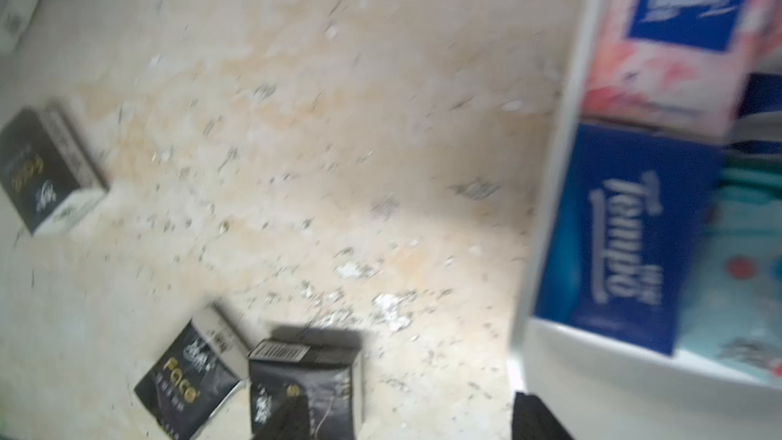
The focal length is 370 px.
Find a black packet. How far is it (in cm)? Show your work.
Location: (193, 377)
Endpoints: (166, 350), (224, 402)
Span in pixels = sqrt((224 - 166)**2 + (402 - 350)**2) = 78 px
Real span ~ 4.5 cm
Distance = focal length * real span / span in pixels = 370 * 4.5 / 78 = 21.3 cm
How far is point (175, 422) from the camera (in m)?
0.22
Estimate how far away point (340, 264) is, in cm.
22.0
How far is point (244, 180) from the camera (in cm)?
22.8
